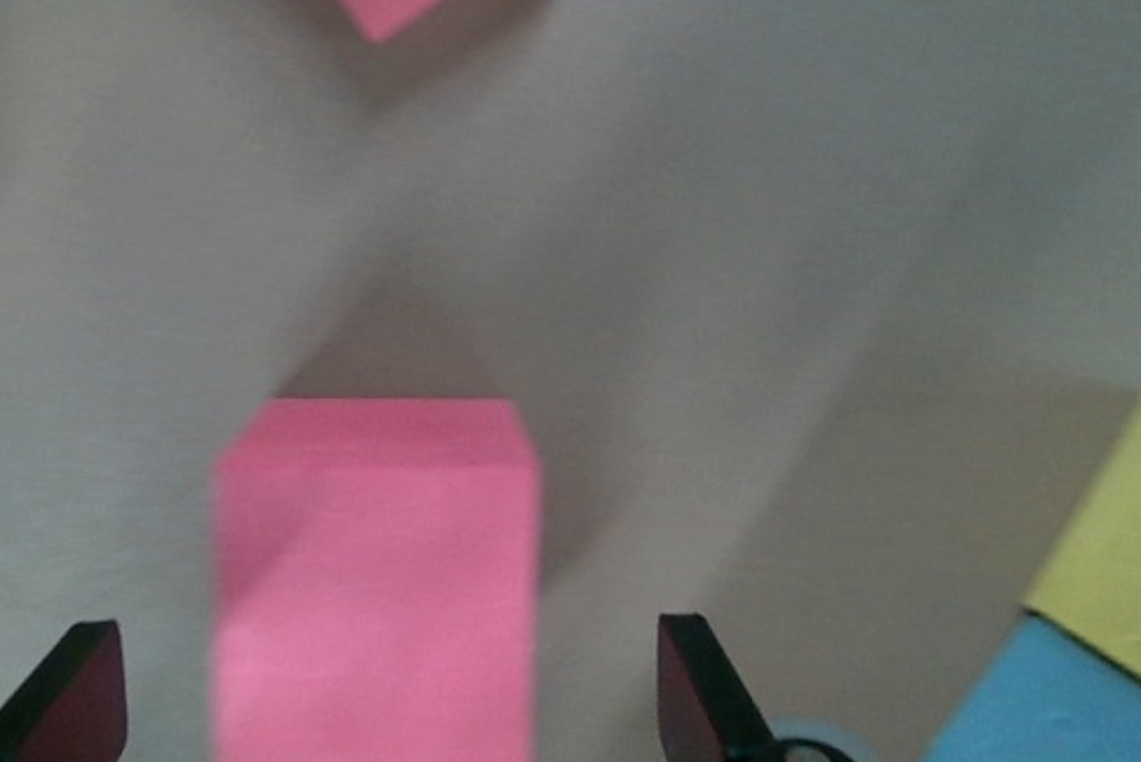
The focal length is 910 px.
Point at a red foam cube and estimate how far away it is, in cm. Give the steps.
Location: (378, 582)
Opposite edges: (216, 584), (537, 584)
Apparent span = 537 - 216 = 321 px
True span ~ 5.8 cm
Depth = focal length * true span / apparent span = 910 * 5.8 / 321 = 16.4 cm
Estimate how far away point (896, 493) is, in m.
0.230
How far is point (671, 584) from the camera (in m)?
0.232
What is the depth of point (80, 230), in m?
0.219
